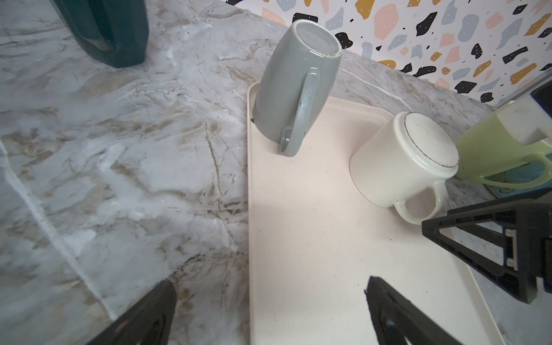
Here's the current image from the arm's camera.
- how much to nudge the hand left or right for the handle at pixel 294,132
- 21 millimeters to the right
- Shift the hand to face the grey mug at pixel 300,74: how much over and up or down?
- 25 millimeters to the right and 88 millimeters up
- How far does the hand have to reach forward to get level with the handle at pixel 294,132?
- Roughly 127 millimeters
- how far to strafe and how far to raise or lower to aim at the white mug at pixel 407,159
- 135 millimeters to the right and 17 millimeters up
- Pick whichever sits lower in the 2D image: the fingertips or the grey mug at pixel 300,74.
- The fingertips
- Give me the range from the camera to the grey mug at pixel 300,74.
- Roughly 178 millimeters
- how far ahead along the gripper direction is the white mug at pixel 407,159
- Roughly 120 millimeters
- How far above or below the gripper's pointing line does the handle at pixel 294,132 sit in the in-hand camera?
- 41 millimeters up
